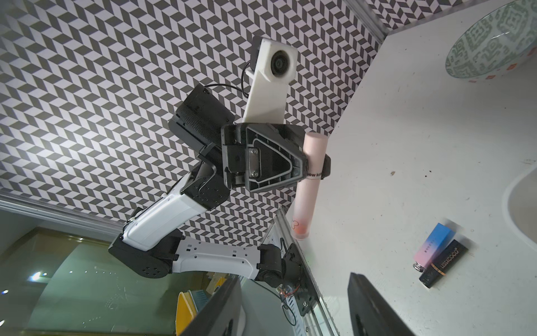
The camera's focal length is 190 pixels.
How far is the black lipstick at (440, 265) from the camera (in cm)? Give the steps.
Physical size ≈ 7.7 cm
Opposite edges: (423, 284), (461, 244)
Apparent size = √((461 − 423)² + (284 − 244)²) = 55 px
Distance from the camera = focal length × physical size ÷ apparent size = 190 × 7.7 ÷ 55 = 26.6 cm
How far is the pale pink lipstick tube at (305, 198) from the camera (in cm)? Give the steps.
Physical size ≈ 9.4 cm
Opposite edges: (299, 239), (317, 133)
Apparent size = √((317 − 299)² + (239 − 133)²) = 108 px
Distance from the camera = focal length × physical size ÷ apparent size = 190 × 9.4 ÷ 108 = 16.5 cm
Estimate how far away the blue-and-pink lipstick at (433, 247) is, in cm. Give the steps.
Physical size ≈ 7.7 cm
Opposite edges: (417, 269), (448, 227)
Apparent size = √((448 − 417)² + (269 − 227)²) = 52 px
Distance from the camera = focal length × physical size ÷ apparent size = 190 × 7.7 ÷ 52 = 28.1 cm
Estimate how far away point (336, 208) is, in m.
0.504
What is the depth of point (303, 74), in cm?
62.1
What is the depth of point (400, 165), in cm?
40.0
